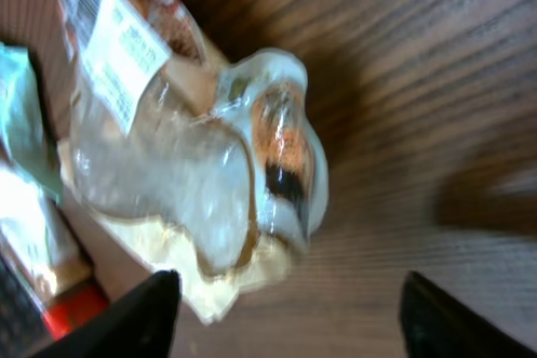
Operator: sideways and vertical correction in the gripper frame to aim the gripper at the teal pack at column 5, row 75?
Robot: The gripper should go 19.4 centimeters left and 2.7 centimeters up.
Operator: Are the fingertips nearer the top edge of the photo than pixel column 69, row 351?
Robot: Yes.
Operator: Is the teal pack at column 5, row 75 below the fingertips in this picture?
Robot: No.
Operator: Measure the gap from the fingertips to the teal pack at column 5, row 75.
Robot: Looks like 25.8 centimeters.
